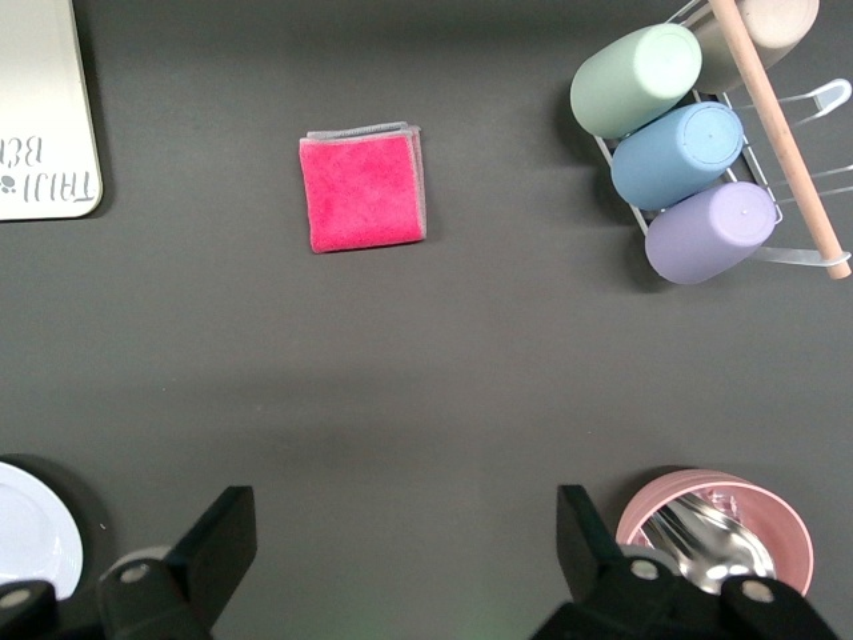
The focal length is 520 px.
- right or left: where does the plate seen at <40, 534> have to go to get to the pink cloth seen at <363, 172>?
= right
- Considering the location of the pink bowl seen at <768, 516>, what displacement along the camera's left/right, up/down and forward/back would the plate seen at <40, 534> need to reach it? [cm] Roughly is fine.
= 84 to the right, then 5 up, then 7 back
- is a 20 centimetres opening between the fingers too small for the pink cloth seen at <363, 172>?
= no
- Which direction in the image, down or up, should the pink bowl seen at <768, 516> be moved toward the pink cloth seen at <363, 172>?
= up
